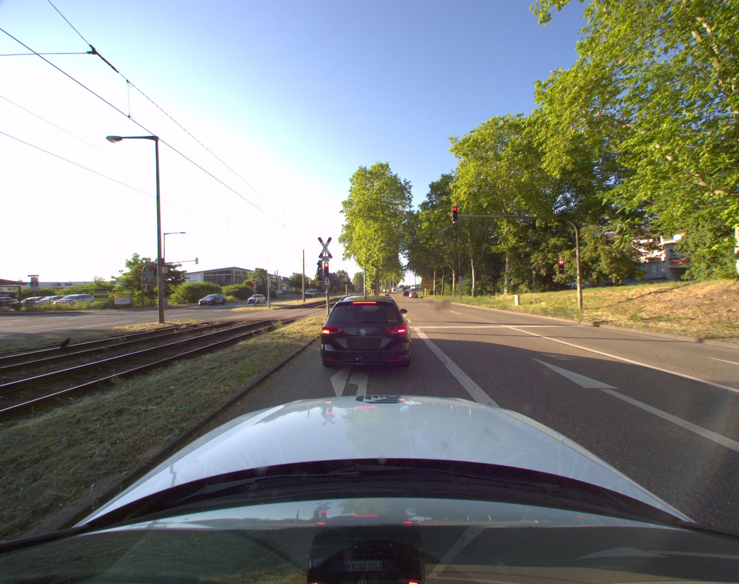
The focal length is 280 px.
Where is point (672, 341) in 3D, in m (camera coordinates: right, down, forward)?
(8.58, 1.44, 7.96)

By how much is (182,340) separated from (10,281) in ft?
126

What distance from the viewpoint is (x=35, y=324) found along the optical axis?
18.1m

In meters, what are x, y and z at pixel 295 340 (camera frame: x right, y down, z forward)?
(-2.27, 1.44, 7.95)

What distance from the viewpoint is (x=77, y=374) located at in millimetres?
5790

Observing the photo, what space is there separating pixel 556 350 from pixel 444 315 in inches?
411

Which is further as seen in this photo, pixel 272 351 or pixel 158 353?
pixel 158 353

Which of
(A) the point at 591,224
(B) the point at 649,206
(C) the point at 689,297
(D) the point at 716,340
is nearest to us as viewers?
(D) the point at 716,340

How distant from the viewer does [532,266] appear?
28.4m

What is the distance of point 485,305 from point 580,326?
13.6 metres

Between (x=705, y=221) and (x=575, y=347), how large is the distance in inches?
700

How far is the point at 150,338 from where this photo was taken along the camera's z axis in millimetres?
10999

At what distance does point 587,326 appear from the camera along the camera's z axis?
37.6 ft

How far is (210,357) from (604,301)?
1916cm

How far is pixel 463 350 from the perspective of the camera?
279 inches

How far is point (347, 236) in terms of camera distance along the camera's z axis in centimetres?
5849

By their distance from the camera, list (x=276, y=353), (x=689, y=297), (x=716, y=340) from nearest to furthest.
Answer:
1. (x=276, y=353)
2. (x=716, y=340)
3. (x=689, y=297)

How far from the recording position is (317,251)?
50.7 feet

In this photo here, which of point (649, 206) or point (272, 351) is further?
point (649, 206)

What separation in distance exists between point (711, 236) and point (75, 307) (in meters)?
54.6

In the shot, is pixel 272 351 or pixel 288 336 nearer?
pixel 272 351

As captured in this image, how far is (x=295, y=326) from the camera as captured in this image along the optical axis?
11.3 meters

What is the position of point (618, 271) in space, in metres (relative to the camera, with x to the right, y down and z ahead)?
(24.03, -1.87, 27.25)
